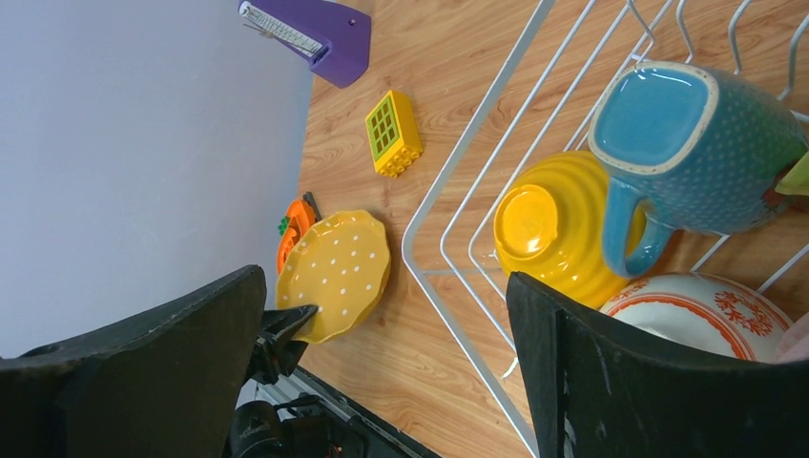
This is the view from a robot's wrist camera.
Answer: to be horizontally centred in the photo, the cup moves left.
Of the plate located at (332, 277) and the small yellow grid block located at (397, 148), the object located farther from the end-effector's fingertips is the plate.
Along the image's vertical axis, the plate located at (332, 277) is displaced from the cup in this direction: down.
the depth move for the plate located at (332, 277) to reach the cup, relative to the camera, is closer
